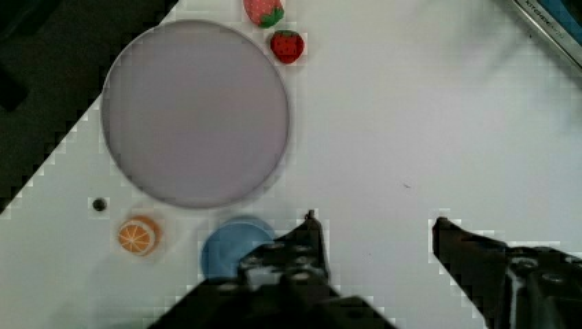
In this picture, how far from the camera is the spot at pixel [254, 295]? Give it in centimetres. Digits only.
10.9

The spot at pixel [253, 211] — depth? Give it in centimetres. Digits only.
54.9

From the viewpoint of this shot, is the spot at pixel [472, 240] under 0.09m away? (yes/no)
no

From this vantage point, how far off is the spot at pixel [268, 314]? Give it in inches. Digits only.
4.1

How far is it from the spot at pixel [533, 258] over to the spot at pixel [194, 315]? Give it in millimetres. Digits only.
99

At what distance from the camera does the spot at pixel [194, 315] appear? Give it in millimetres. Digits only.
92

